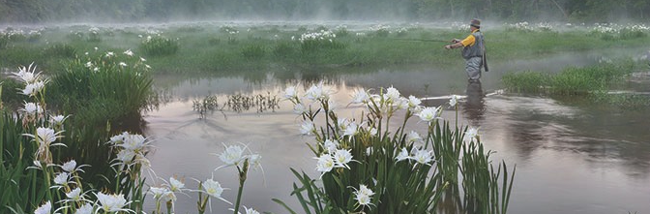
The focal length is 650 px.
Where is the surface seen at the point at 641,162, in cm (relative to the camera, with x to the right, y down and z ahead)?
(360, 62, 783)

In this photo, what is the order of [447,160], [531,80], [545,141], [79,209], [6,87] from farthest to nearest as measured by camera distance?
[531,80] > [6,87] > [545,141] > [447,160] > [79,209]

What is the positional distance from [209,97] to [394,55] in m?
11.3

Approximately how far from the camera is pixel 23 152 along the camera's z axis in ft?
13.9

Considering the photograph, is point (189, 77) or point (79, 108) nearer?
point (79, 108)

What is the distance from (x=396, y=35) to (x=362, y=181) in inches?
1364

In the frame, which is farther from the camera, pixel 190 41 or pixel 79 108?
pixel 190 41

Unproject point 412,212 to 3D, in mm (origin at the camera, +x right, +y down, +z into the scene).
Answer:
(540, 661, 4189)

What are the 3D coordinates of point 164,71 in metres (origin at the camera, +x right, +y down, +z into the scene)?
(-4.77, -1.06, 18.96)

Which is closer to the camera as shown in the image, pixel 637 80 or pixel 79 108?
pixel 79 108

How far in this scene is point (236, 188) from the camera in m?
6.36

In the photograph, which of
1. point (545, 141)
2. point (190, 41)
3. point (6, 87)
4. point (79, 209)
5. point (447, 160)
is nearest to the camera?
point (79, 209)

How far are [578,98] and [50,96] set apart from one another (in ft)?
33.5

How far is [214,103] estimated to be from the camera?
12.5m

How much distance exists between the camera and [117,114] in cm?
1013

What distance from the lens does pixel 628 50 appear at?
26662 millimetres

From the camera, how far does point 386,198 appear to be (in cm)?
404

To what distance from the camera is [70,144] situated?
4.88 metres

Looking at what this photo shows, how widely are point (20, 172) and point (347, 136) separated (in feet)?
6.25

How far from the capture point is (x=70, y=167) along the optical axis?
2.88m

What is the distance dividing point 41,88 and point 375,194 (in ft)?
7.46

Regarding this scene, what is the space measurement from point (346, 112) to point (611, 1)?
64789 millimetres

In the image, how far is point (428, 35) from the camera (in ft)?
125
